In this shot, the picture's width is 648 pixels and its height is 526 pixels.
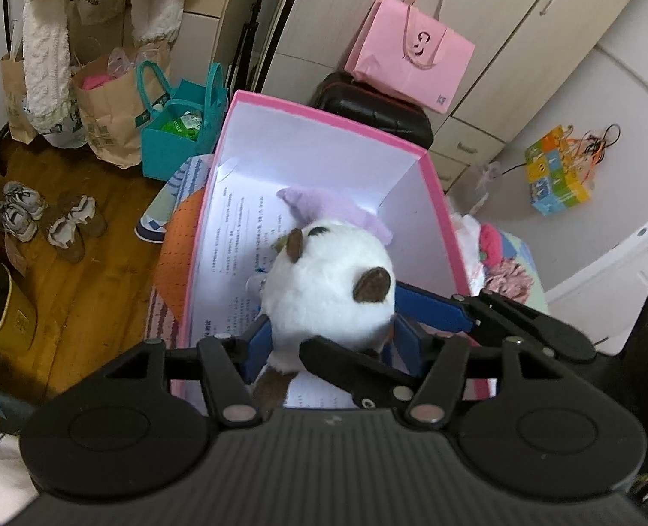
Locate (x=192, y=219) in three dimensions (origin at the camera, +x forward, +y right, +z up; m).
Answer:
(0.287, -0.126, 0.041)

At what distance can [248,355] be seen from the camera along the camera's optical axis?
10.3 centimetres

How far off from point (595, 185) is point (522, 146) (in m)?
0.414

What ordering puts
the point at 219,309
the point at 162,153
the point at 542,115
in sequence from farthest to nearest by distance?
the point at 542,115 > the point at 162,153 > the point at 219,309

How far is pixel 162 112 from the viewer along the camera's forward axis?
0.730 m

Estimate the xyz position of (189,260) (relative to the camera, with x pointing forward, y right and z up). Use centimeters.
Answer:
(26.3, -11.8, 0.1)

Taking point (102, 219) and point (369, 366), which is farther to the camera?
point (102, 219)

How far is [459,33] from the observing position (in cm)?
71.8

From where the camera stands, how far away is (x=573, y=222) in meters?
0.805

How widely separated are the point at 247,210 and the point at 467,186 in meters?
1.205

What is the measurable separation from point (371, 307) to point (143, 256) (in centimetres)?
96.4

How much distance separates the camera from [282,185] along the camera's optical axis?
1.117 ft

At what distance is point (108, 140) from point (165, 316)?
30.93 inches

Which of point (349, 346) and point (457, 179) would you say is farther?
point (457, 179)

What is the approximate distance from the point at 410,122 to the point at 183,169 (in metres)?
0.692

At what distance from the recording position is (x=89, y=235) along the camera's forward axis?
0.838 m

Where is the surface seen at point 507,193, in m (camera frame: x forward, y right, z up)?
(1.129, 0.746, 0.276)

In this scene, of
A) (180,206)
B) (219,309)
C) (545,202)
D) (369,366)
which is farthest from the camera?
(545,202)

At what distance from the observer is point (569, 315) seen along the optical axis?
3.298ft

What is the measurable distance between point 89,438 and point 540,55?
1290 mm

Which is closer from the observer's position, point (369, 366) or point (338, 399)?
point (369, 366)

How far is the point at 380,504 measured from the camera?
3.9 centimetres

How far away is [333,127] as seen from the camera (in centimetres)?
27.8
